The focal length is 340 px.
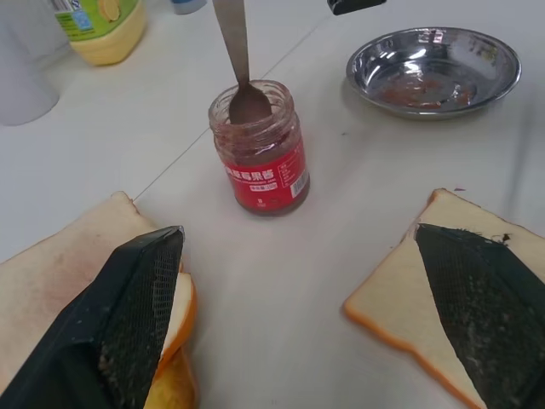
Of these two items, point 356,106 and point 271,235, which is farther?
point 356,106

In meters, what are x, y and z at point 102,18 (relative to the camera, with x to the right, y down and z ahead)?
(-0.219, -0.248, 0.429)

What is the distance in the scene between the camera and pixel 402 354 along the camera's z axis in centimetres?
17.3

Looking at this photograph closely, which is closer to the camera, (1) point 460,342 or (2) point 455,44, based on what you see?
(1) point 460,342

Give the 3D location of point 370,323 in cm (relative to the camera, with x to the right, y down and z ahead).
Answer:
(5.1, 6.0, 17.4)

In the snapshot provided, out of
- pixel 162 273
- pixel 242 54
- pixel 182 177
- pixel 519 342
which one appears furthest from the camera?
pixel 182 177

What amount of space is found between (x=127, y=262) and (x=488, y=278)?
0.08 meters

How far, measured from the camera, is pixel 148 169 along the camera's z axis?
0.31 m

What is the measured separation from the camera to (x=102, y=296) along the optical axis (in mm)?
63

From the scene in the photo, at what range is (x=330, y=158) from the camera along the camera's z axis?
0.28 metres

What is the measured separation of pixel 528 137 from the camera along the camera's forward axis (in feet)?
0.83

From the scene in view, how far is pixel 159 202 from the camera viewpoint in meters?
0.28

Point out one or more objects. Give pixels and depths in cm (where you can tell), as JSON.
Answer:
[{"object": "spoon", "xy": [243, 86], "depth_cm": 19.7}, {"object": "small glass jar", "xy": [260, 153]}, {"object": "round steel dish", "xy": [434, 68], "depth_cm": 32.1}]

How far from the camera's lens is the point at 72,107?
41.6cm

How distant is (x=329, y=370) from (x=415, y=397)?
4.3cm

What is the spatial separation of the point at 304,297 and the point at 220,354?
59mm

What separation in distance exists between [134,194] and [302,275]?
0.552 feet

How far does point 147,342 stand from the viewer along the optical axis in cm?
7.3
